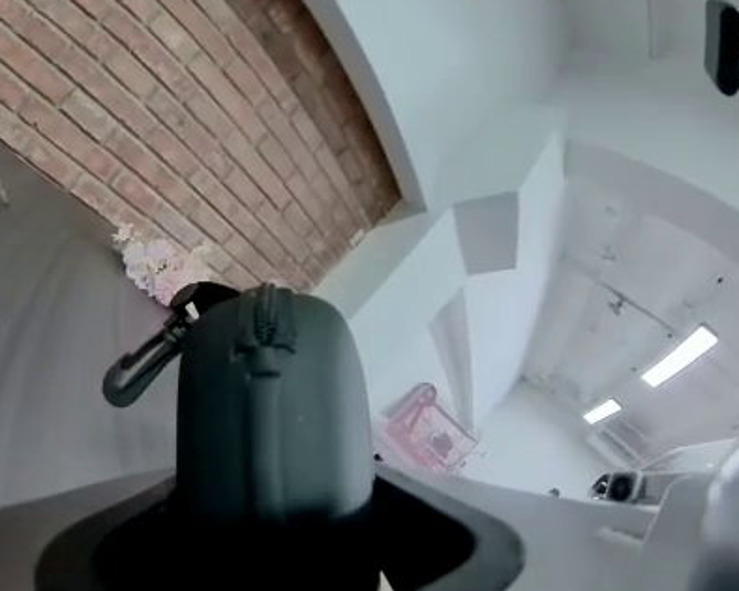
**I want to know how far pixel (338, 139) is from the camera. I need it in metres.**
Roughly 0.761 metres.

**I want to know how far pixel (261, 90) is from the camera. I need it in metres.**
Roughly 0.557 metres.

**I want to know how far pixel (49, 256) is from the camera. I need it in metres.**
Roughly 0.183 metres.

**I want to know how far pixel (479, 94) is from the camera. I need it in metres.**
Roughly 0.907 metres.

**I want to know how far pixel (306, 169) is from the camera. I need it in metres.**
Roughly 0.734 metres.

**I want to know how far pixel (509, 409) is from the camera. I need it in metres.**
Roughly 4.952 metres.

